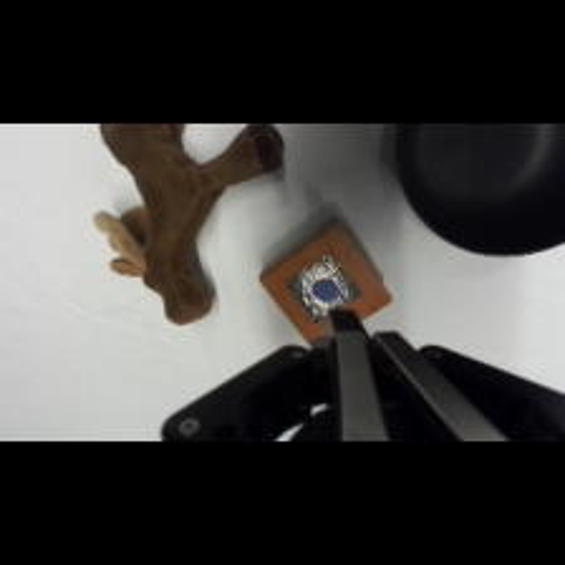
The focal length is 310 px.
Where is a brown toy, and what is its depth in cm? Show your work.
Pixel: (155, 243)
Edge pixels: (190, 160), (190, 321)
Size in the image = 321 - 160 = 161 px
Physical size ≈ 13.9 cm
Distance from the camera = focal length × physical size / size in the image = 310 × 13.9 / 161 = 26.8 cm
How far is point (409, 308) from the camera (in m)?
0.319
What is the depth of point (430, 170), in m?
0.277
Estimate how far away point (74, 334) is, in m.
0.354
